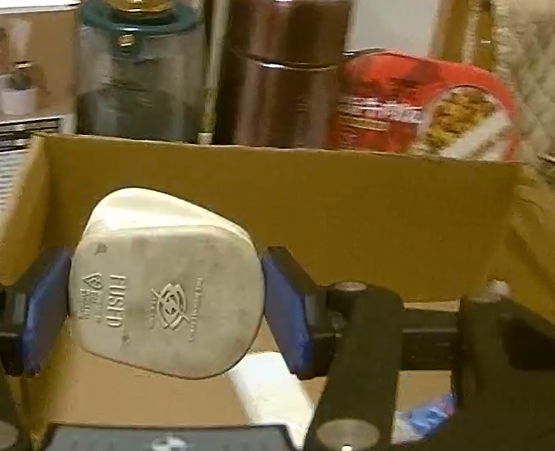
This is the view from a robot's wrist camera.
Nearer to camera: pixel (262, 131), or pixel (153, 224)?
pixel (153, 224)

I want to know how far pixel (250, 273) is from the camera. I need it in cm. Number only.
15

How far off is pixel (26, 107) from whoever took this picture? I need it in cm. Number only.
43

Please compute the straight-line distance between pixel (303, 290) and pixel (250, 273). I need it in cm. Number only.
3

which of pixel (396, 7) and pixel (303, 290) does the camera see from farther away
pixel (396, 7)

